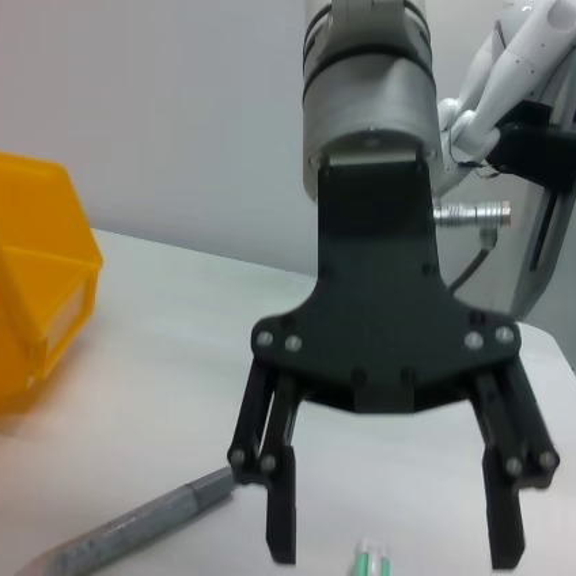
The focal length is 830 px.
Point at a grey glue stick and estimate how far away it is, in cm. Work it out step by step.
Position in the image: (140, 525)
Edges: (121, 516), (137, 549)
Span in pixels = sqrt((137 - 121)**2 + (549 - 516)**2) = 37 px
Physical span ~ 1.6 cm
Distance = focal length * physical span / span in pixels = 830 * 1.6 / 37 = 35.9 cm
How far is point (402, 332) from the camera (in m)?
0.27
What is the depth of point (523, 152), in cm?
187.5
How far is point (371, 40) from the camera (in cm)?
32.1
